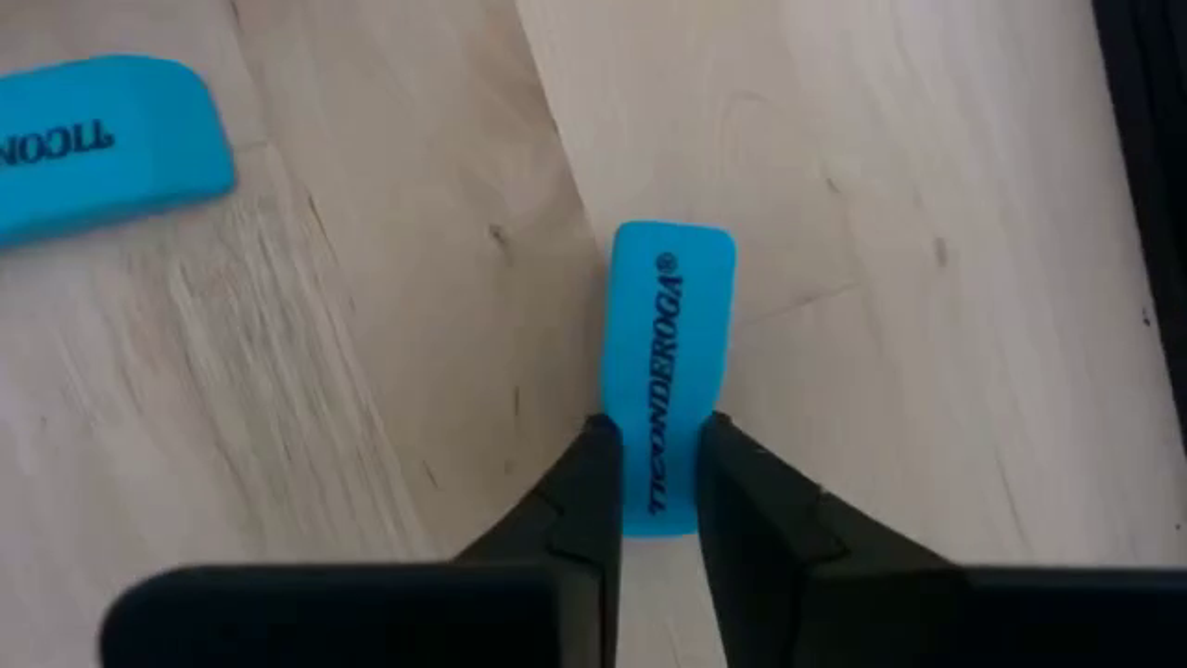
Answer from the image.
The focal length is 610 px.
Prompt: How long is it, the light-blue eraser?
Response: 2.0 in.

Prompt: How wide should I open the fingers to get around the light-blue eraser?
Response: 0.8 in.

